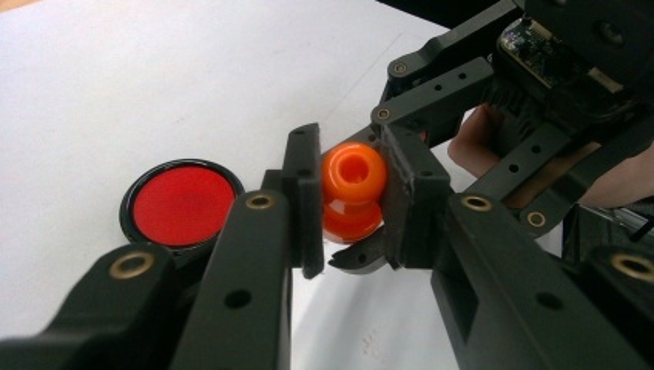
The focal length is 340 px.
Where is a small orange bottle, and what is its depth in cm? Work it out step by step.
Pixel: (352, 164)
Endpoints: (353, 142), (355, 241)
Size in pixels = √((355 - 353)² + (241 - 142)²) = 99 px
Real size ≈ 3.1 cm
Distance from the camera = focal length × real size / size in pixels = 340 × 3.1 / 99 = 10.6 cm
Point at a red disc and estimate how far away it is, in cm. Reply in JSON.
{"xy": [184, 198], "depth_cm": 19.5}
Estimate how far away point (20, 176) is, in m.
0.198
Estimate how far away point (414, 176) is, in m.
0.081
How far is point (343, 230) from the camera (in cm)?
10.7
